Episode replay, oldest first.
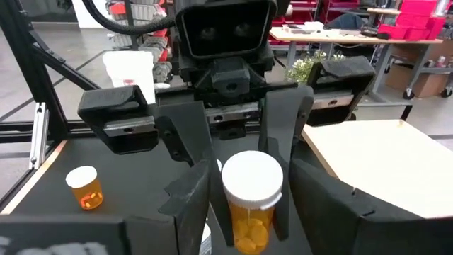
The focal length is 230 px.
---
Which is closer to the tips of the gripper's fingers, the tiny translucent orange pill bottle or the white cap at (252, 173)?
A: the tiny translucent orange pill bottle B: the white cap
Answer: B
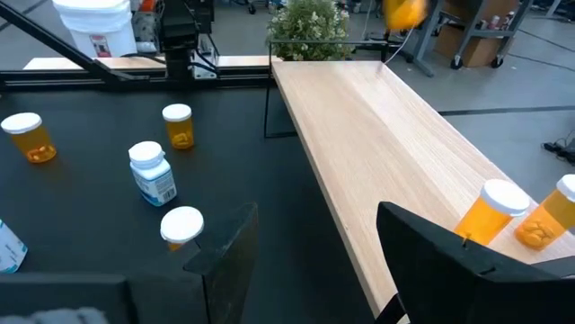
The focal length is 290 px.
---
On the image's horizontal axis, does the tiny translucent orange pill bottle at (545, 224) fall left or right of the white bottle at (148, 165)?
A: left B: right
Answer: B
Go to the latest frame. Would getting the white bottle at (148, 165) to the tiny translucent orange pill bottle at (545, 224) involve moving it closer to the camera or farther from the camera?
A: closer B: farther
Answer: A
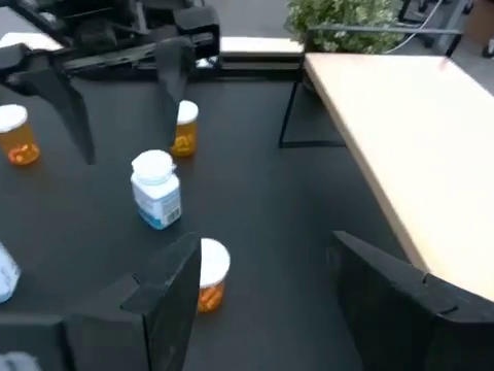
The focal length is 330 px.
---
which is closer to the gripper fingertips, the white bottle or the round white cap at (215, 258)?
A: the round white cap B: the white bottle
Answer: A
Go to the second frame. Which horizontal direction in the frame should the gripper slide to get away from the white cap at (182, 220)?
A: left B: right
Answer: B
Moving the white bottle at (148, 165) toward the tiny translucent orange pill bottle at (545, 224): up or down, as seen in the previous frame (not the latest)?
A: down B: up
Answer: A
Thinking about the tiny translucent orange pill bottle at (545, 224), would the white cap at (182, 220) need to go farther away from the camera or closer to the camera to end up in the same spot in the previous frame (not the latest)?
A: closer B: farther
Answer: A
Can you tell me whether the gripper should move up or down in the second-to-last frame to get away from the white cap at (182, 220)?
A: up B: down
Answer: A
